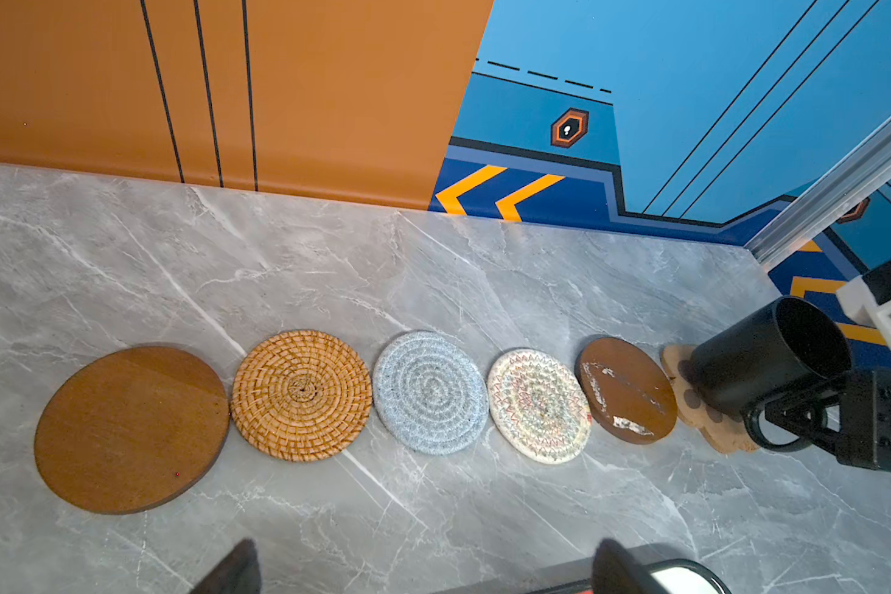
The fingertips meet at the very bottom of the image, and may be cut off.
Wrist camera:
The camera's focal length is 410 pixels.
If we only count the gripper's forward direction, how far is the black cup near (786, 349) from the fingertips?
~244 millimetres
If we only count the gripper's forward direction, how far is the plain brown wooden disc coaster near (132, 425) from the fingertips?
~160 millimetres
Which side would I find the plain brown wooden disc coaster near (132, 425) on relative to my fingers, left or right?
Left
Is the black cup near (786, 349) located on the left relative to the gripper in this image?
No
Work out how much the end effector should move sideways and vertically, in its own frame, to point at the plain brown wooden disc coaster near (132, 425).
Left 195 millimetres and down 88 millimetres
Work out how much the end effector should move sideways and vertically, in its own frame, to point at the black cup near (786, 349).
Right 313 millimetres and down 84 millimetres
